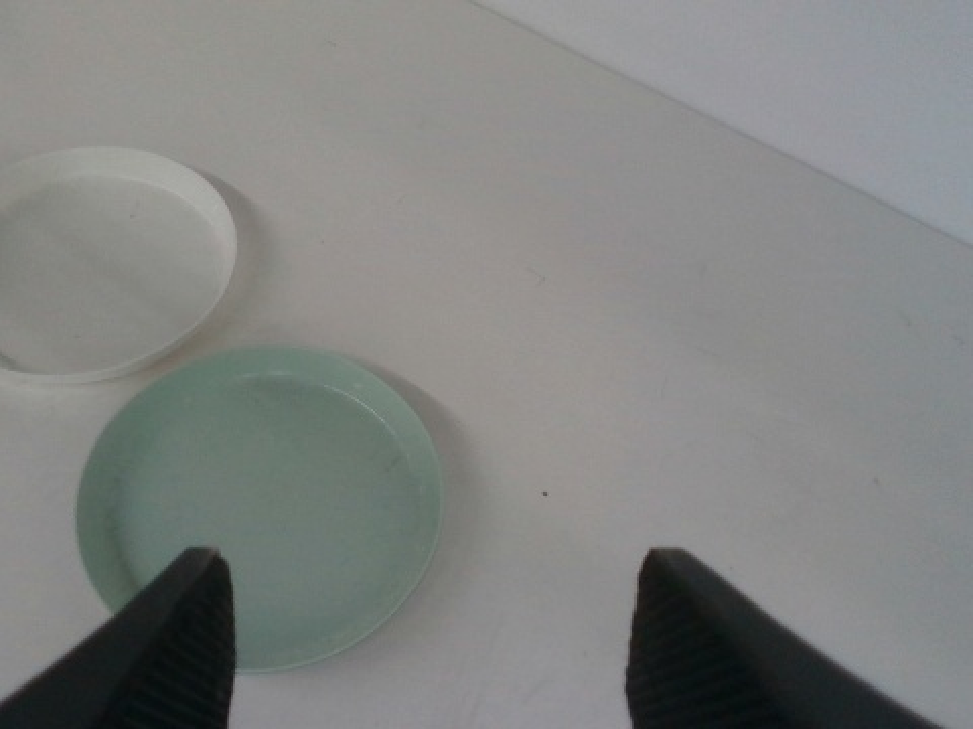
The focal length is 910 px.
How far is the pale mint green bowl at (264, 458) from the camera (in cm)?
47.7
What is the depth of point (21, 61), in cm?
69.6
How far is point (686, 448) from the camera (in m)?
0.51
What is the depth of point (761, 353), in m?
0.55
